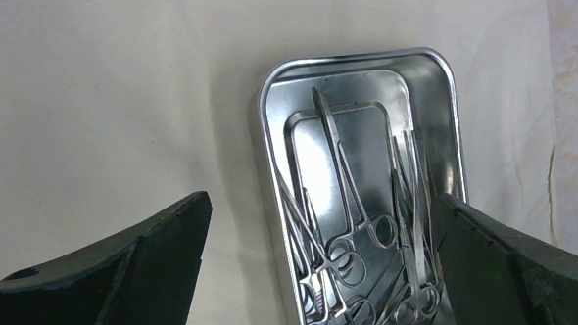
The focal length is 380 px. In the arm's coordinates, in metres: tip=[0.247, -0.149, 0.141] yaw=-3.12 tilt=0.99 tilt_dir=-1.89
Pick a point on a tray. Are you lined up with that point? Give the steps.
Tray: at (388, 100)
Spot straight below the gripper: (240, 189)
Offset right in the picture ≈ 0.123 m
Offset up in the picture ≈ 0.069 m
Picture right, in the arm's axes = (cos(yaw), sin(yaw)) = (cos(-3.12), sin(-3.12)) = (-1.000, -0.022)
Picture up, in the arm's axes = (-sin(yaw), cos(yaw)) = (0.022, -1.000)
Move = offset right × picture right + offset up × picture up = 0.123 × (-1.000, -0.022) + 0.069 × (0.022, -1.000) = (-0.121, -0.072) m
Goal = tip + move = (0.247, -0.149) + (-0.121, -0.072) = (0.126, -0.221) m
Distance to move = √((-0.121)² + (-0.072)²) = 0.141 m
Lined up (within 0.02 m)? 0.141 ≥ 0.02, so no
